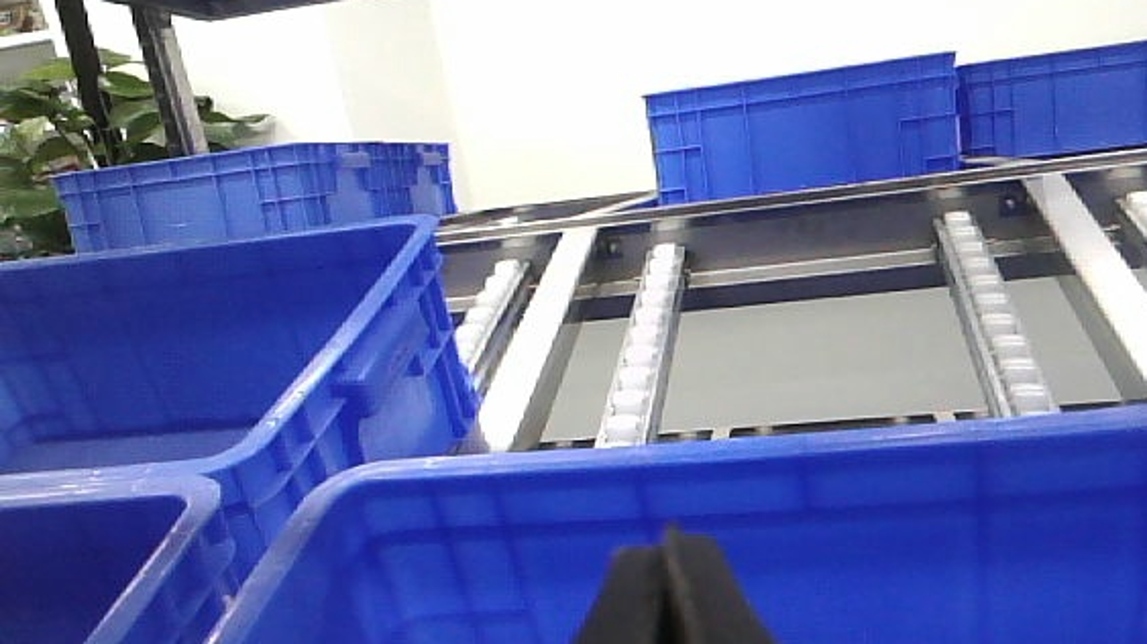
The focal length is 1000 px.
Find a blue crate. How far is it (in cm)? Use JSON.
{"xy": [858, 123], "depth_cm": 141.9}
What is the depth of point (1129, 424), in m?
0.39
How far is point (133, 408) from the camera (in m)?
0.86
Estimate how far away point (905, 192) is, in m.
1.06
